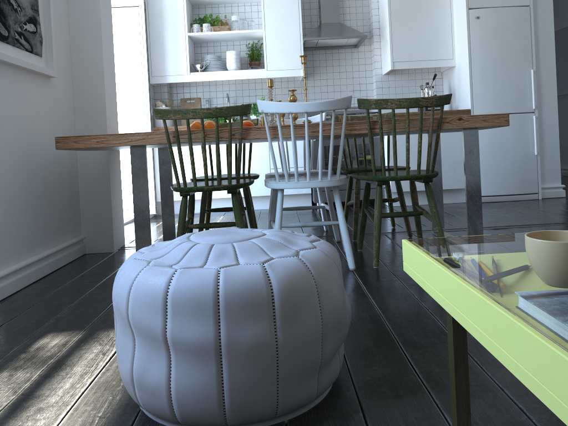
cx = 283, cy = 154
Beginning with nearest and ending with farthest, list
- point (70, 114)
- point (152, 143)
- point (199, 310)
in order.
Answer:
point (199, 310) → point (152, 143) → point (70, 114)

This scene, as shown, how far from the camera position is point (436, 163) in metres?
3.15

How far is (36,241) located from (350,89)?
367 centimetres

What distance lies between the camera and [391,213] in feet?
8.47

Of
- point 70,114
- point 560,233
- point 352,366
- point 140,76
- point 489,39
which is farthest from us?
point 140,76

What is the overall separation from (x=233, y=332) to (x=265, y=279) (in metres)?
0.12

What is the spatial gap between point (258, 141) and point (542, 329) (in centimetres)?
752

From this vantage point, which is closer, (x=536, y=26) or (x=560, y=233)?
(x=560, y=233)

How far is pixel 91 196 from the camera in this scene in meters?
3.10

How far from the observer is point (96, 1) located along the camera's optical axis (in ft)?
10.1

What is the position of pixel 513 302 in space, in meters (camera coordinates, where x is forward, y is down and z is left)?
(7.70, 2.32, -3.62)

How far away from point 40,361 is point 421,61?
169 inches

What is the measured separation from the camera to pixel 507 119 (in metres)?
2.40

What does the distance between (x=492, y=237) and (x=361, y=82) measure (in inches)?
82.0

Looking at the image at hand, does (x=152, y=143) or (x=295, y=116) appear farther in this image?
(x=295, y=116)

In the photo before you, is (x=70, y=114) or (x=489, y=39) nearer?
(x=70, y=114)

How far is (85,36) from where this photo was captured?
3.09 m

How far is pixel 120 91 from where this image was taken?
44.5 ft

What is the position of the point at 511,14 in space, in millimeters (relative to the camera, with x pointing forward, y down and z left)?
(4521, -1297, -2103)

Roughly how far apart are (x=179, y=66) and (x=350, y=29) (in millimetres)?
1779

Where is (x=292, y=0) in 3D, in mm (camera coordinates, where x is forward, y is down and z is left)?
(4972, -1573, -82)

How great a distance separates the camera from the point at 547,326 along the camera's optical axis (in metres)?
7.93

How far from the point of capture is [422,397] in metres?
1.15
